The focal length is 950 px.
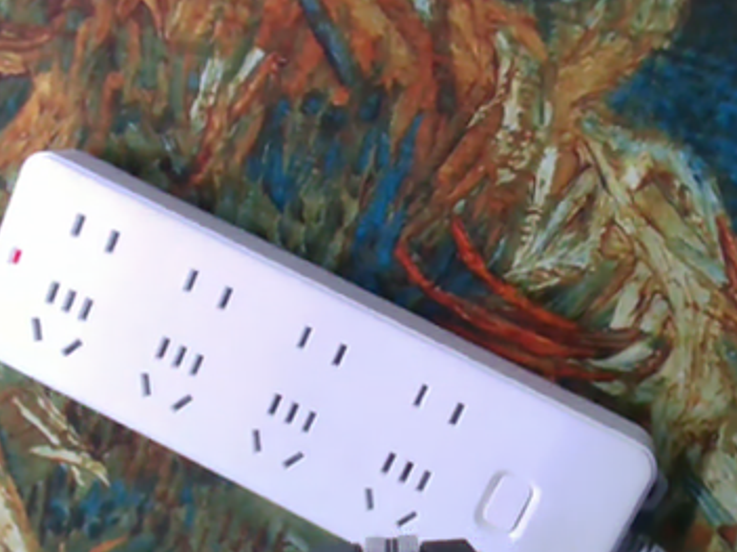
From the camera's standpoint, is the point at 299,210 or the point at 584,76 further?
the point at 299,210

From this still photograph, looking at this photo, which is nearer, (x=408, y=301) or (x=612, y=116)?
(x=612, y=116)

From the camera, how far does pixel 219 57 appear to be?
13.01 inches

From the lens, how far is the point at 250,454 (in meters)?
0.307

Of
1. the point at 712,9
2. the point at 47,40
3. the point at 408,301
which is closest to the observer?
the point at 712,9

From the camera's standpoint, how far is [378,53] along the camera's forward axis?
313mm

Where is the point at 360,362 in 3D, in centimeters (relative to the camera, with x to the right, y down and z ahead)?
(-0.5, 3.0, 29.1)

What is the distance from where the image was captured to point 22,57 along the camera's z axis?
0.354 metres

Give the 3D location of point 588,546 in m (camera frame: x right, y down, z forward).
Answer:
(0.077, 0.096, 0.285)

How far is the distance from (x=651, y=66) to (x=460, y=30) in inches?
2.84

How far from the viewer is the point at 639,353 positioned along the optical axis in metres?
0.298

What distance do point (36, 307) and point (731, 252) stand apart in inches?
10.52

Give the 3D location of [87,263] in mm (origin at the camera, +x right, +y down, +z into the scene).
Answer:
(-111, -6, 313)

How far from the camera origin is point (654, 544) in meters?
0.304

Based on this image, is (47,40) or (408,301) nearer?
(408,301)

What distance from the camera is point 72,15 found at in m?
0.345

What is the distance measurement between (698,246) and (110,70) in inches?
9.82

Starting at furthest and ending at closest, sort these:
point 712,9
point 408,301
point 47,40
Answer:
point 47,40
point 408,301
point 712,9

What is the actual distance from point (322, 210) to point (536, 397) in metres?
0.115

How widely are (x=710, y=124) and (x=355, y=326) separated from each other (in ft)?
0.482

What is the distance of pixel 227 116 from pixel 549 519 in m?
0.202

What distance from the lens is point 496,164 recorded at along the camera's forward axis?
30.4 centimetres

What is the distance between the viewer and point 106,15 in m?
0.341
